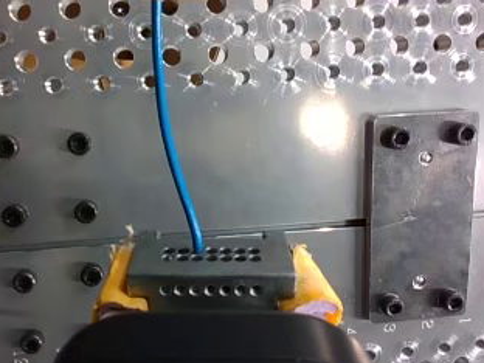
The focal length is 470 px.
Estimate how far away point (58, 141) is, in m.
0.202
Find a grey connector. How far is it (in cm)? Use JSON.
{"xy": [210, 272], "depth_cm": 11.2}
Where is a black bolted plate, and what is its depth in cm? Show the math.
Pixel: (424, 211)
Opposite edges: (414, 318), (422, 112)
Size in the image = √((422 − 414)² + (318 − 112)²) = 206 px
Real size ≈ 9.9 cm
Distance from the camera = focal length × real size / size in the image = 470 × 9.9 / 206 = 22.6 cm
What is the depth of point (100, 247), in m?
0.213
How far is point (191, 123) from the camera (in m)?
0.206
